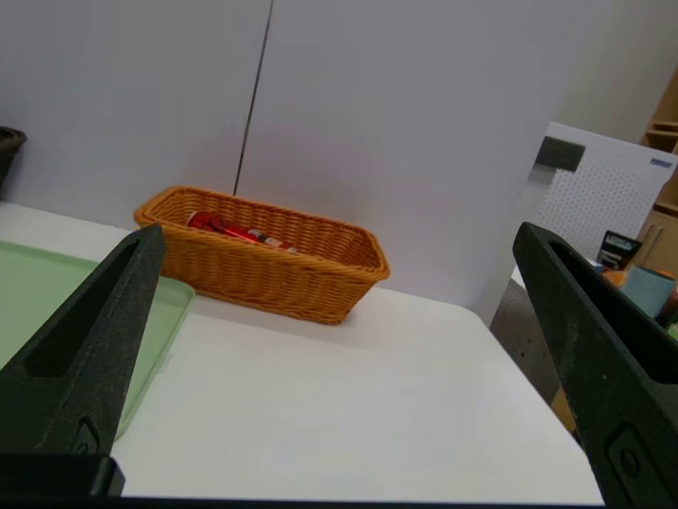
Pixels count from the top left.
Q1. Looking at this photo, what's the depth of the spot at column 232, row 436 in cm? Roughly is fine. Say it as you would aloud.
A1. thirty-three centimetres

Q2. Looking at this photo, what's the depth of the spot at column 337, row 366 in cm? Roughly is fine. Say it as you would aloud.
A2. forty-six centimetres

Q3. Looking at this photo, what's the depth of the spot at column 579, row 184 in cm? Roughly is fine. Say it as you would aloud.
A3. one hundred seventy-three centimetres

